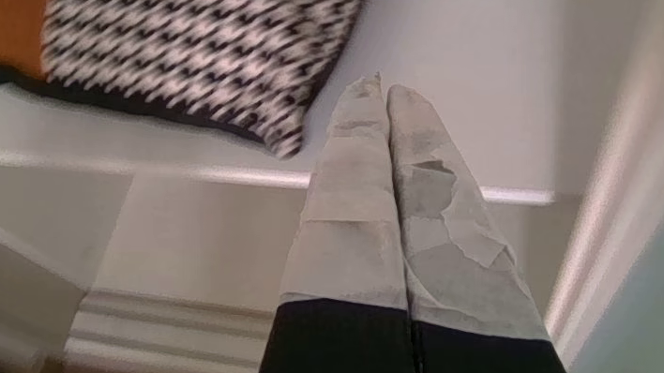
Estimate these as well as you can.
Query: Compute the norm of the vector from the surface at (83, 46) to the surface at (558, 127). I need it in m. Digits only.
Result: 0.351
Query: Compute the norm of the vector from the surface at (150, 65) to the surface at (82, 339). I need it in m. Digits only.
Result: 0.663
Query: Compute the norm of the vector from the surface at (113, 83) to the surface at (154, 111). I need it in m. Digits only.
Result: 0.036
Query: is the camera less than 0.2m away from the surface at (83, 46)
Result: No
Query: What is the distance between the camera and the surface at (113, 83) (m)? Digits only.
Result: 0.438
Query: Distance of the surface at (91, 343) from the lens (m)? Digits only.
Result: 0.939
